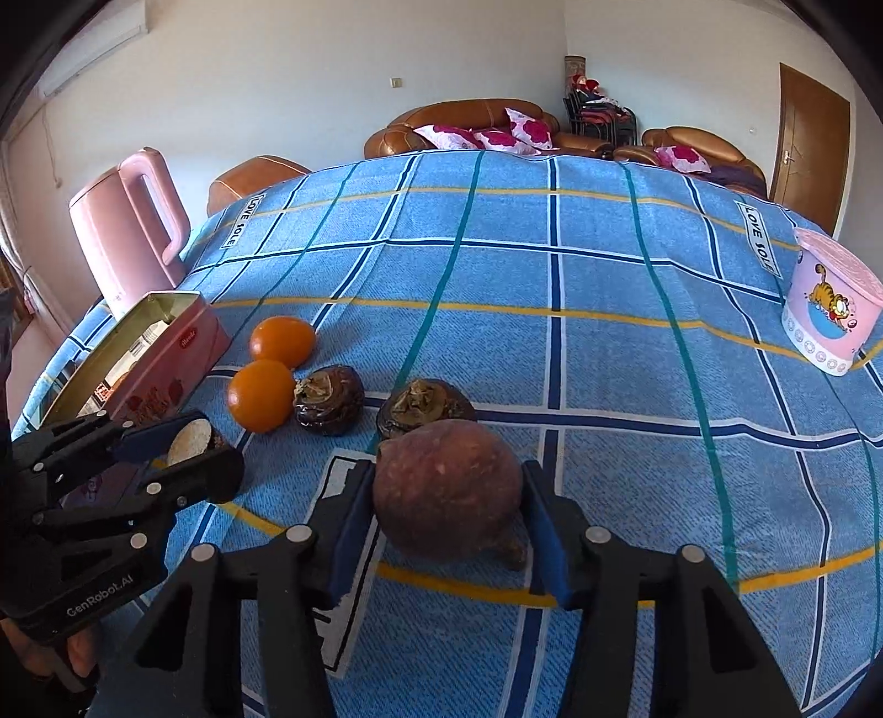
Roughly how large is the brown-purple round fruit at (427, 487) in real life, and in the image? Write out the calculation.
Real size ~ 4.4 cm
Edge pixels: (374, 480), (520, 500)
Size in the image = sqrt((520 - 374)**2 + (500 - 480)**2) = 147 px
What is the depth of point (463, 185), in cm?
29.3
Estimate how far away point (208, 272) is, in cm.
33.1
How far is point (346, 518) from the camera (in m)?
0.082
